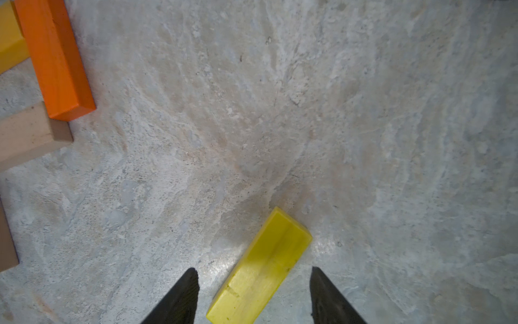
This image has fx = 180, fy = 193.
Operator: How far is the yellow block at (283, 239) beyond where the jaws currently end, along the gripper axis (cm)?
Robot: 2.8 cm
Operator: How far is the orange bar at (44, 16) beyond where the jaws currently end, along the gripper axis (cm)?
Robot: 10.6 cm
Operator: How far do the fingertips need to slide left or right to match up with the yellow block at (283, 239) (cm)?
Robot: right by 2.1 cm
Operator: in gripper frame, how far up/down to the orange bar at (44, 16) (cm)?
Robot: up by 12.4 cm
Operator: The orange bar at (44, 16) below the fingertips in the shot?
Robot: no
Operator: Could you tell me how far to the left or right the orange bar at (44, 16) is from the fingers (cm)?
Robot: left by 15.6 cm
